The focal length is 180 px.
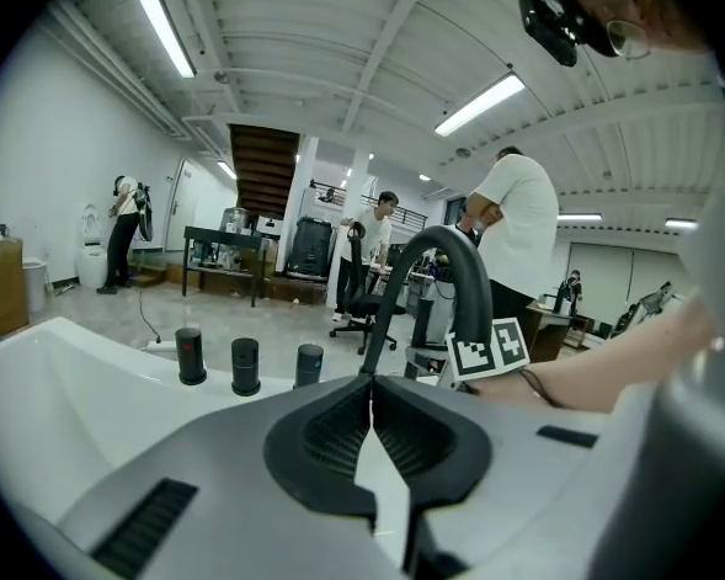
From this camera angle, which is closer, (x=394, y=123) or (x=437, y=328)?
(x=437, y=328)

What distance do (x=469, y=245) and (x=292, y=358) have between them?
151.9 cm

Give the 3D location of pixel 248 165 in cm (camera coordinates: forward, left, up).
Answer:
(299.6, 232.9, 248.5)

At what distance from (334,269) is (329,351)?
147.5cm

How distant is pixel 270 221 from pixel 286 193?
925 millimetres

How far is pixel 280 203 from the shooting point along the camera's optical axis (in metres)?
3.942

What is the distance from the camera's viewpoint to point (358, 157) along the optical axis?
257.6 centimetres

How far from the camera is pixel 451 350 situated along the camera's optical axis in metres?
0.224

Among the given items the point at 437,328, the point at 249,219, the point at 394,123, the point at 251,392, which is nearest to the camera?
the point at 251,392

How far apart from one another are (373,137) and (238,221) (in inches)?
116.71

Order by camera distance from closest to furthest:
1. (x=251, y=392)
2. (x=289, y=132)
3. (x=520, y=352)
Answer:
(x=520, y=352) → (x=251, y=392) → (x=289, y=132)

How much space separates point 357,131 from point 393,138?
0.602 metres

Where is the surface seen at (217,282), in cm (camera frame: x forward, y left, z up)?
(241.0, 218.1, 9.8)

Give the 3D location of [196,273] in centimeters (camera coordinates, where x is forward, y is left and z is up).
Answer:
(227.3, 249.4, 22.2)

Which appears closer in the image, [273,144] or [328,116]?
[328,116]

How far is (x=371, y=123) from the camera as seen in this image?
2.274m

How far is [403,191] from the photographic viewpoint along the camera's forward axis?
7.342 meters

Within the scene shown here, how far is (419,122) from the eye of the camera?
78.61 inches

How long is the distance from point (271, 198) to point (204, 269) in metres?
2.506

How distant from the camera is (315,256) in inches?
119.61

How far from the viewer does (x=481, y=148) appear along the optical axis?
2063mm

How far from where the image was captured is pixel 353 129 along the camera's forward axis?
7.886 ft

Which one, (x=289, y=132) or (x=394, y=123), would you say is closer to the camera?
(x=394, y=123)
